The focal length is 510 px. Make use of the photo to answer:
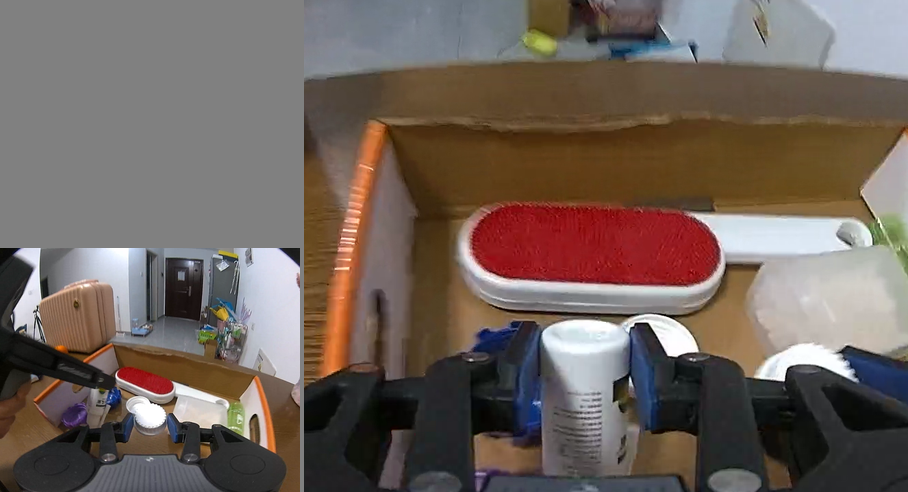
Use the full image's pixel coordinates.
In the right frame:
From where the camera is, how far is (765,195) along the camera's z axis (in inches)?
12.43

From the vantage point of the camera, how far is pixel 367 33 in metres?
1.85

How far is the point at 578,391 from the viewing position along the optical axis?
130 mm

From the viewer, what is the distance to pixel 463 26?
193.6 centimetres

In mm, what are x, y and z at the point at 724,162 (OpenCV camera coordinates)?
(68, -47, 287)

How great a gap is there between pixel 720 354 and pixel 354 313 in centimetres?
17.2

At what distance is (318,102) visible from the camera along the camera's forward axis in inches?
13.39

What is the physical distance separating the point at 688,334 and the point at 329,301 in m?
0.18

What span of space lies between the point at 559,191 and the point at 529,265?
2.34 inches

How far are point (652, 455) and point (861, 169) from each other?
238 mm

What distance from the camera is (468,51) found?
1812 millimetres

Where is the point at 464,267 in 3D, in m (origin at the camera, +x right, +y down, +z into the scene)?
(-0.067, 0.011, 0.236)

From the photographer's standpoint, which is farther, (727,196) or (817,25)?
(817,25)

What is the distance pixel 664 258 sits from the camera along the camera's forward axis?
0.25m

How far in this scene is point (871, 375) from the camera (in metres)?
0.17

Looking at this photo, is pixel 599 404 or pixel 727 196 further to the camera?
pixel 727 196

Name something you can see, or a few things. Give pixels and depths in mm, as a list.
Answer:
- frosted plastic tub (837, 301): 229 mm

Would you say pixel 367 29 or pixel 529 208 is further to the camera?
pixel 367 29
